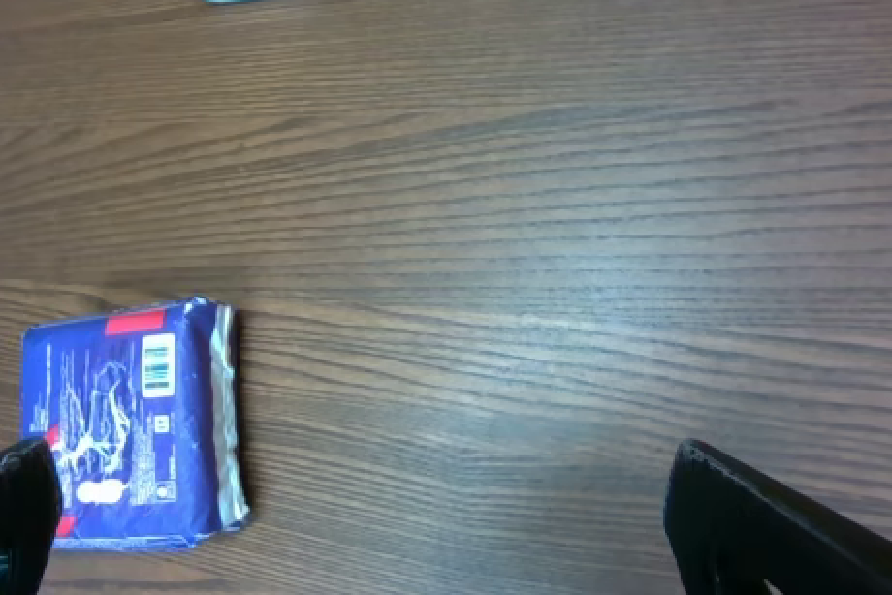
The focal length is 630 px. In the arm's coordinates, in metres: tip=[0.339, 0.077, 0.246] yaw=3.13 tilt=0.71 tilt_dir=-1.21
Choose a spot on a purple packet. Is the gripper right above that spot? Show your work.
Purple packet: at (128, 371)
Going straight down, the gripper lands at: (504, 415)
Offset right in the image ≈ -0.195 m
Offset up in the image ≈ 0.021 m
Image right, in the arm's axes = (cos(yaw), sin(yaw)) = (cos(3.13), sin(3.13)) = (-1.000, 0.012)
Image up, in the arm's axes = (-sin(yaw), cos(yaw)) = (-0.012, -1.000)
Move = offset right · image right + offset up · image up = -0.195 · (-1.000, 0.012) + 0.021 · (-0.012, -1.000) = (0.195, -0.023) m
Target = tip + move = (0.339, 0.077) + (0.195, -0.023) = (0.534, 0.054) m
Length of the move = √(0.195² + (-0.023)²) = 0.196 m
Lined up (within 0.02 m)? 0.196 ≥ 0.02, so no
